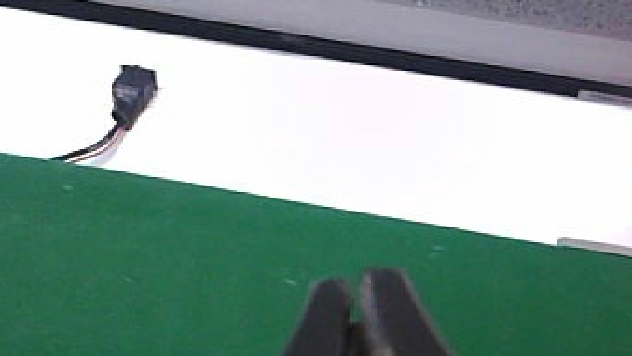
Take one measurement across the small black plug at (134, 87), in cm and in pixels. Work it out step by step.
Real size ~ 3.4 cm
Edge pixels: (115, 120), (145, 69)
Size in pixels = sqrt((145 - 115)**2 + (120 - 69)**2) = 59 px
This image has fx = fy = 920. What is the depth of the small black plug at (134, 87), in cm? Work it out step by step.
Distance = focal length * real size / size in pixels = 920 * 3.4 / 59 = 53.0 cm
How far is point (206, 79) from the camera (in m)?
0.54
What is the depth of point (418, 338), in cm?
9.5
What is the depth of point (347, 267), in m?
0.36
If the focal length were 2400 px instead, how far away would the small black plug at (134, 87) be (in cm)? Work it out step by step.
Distance = focal length * real size / size in pixels = 2400 * 3.4 / 59 = 138.3 cm
